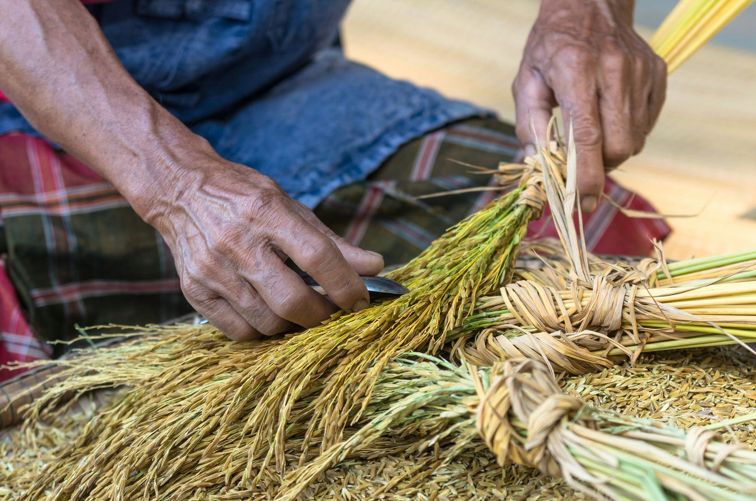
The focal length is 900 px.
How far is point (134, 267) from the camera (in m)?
0.74
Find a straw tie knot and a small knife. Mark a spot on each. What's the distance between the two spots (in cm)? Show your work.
Straw tie knot: at (572, 304), depth: about 48.8 cm
Small knife: at (372, 286), depth: about 50.2 cm
Offset in the image plane: about 11.0 cm
Depth offset = 50.2 - 48.8 = 1.4 cm
Total distance = sqrt(offset in the image plane^2 + depth offset^2) = sqrt(11.0^2 + 1.4^2) = 11.1 cm
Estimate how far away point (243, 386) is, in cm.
46.5
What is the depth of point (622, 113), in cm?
58.1
